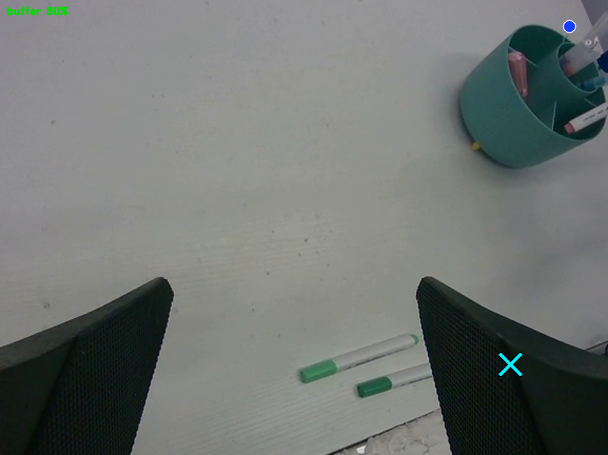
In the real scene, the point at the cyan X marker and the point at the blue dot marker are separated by 78.6 centimeters, point to point.
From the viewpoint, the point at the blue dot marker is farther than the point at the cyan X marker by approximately 58.0 centimeters.
